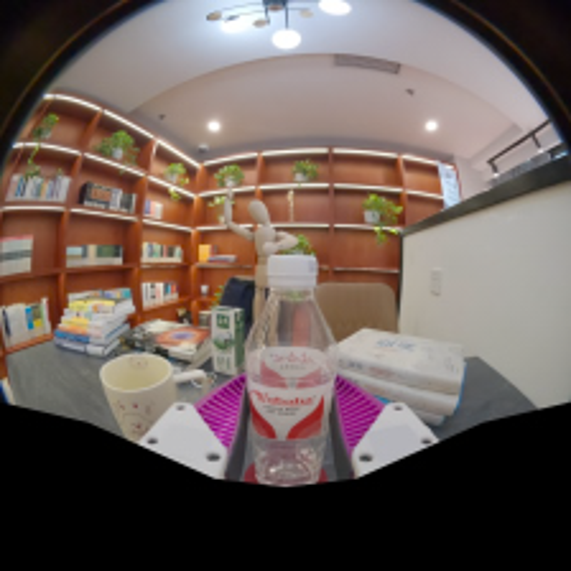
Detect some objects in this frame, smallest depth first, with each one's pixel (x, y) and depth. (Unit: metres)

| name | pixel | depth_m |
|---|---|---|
| white mug | [138, 388] | 0.205 |
| white book | [437, 404] | 0.217 |
| stacked book | [426, 375] | 0.248 |
| green white carton | [228, 322] | 0.398 |
| beige chair | [347, 309] | 0.966 |
| stacked book | [151, 207] | 1.831 |
| stacked book | [151, 251] | 1.906 |
| stacked book | [154, 294] | 1.978 |
| green potted plant | [304, 172] | 2.192 |
| green potted plant | [230, 177] | 2.297 |

